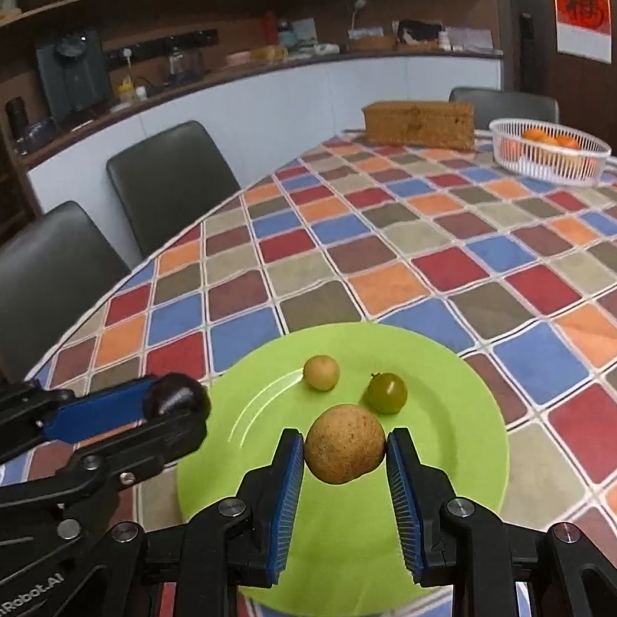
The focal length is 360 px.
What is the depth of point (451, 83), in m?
1.368
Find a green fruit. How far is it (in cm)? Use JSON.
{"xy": [386, 393], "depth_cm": 24.1}
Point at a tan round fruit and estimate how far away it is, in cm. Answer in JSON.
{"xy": [344, 446], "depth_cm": 11.6}
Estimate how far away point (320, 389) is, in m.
0.268
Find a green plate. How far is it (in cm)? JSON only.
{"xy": [344, 563], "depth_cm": 17.7}
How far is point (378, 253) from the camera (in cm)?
41.3
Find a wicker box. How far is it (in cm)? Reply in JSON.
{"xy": [429, 124], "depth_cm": 69.0}
